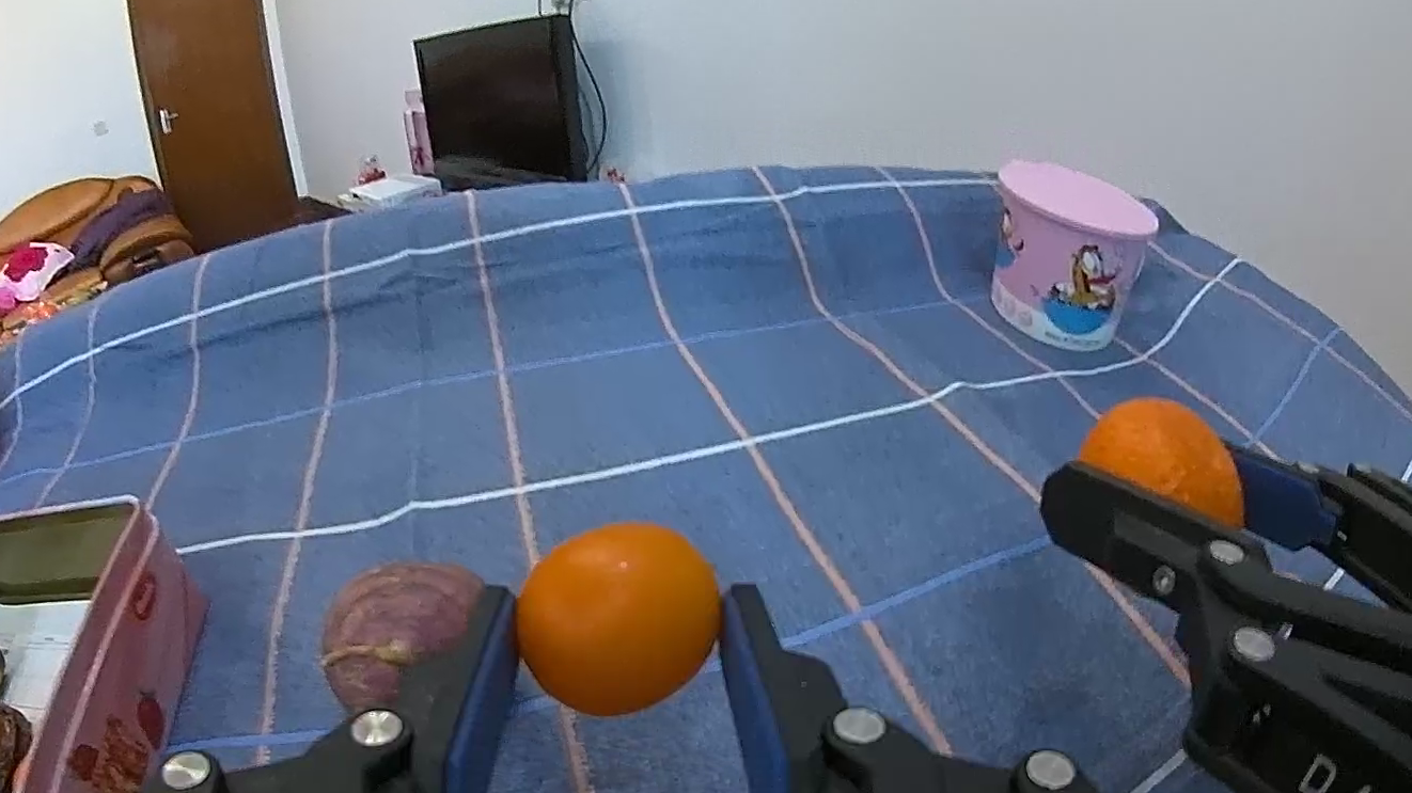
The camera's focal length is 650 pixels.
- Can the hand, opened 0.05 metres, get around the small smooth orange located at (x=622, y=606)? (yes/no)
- yes
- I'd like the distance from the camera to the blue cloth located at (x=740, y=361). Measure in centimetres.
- around 30.4 centimetres
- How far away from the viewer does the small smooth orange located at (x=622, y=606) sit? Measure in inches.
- around 4.1 inches
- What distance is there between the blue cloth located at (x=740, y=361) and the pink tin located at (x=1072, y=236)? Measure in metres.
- around 0.192 metres
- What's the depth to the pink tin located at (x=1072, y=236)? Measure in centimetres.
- around 26.5 centimetres
